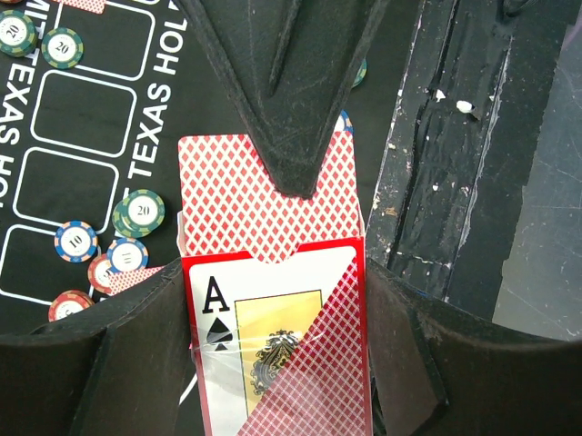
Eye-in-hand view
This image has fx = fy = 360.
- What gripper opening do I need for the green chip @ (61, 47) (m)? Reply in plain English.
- From the image, the width of the green chip @ (61, 47) is estimated at 0.041 metres.
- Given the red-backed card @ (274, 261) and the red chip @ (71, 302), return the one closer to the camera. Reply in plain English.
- Comparing how far the red-backed card @ (274, 261) and the red chip @ (71, 302) are from the camera, the nearer is the red-backed card.
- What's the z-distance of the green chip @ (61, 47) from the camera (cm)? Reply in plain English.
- The green chip @ (61, 47) sits 34.5 centimetres from the camera.
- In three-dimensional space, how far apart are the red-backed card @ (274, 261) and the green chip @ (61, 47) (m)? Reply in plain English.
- The direct distance between the red-backed card @ (274, 261) and the green chip @ (61, 47) works out to 0.359 metres.
